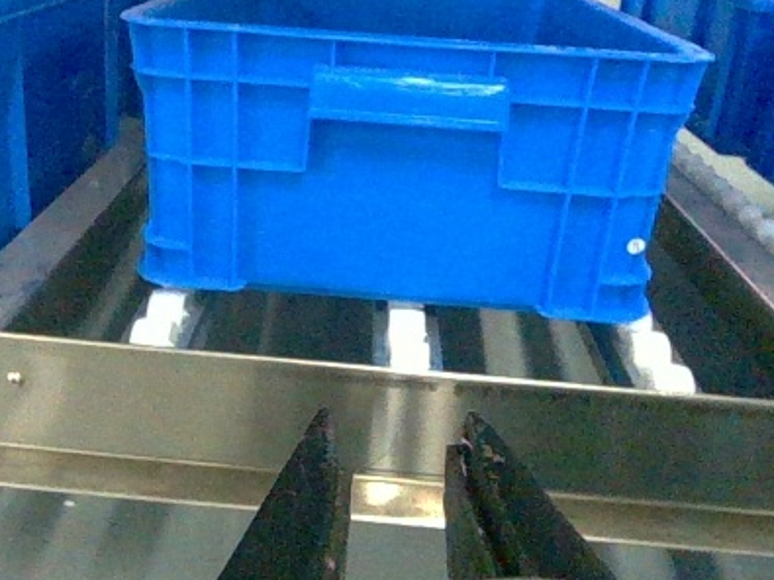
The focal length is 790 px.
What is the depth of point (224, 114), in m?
0.422
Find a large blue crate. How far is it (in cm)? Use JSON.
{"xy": [377, 134], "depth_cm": 42.2}
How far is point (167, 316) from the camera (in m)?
0.458
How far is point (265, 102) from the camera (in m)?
0.417
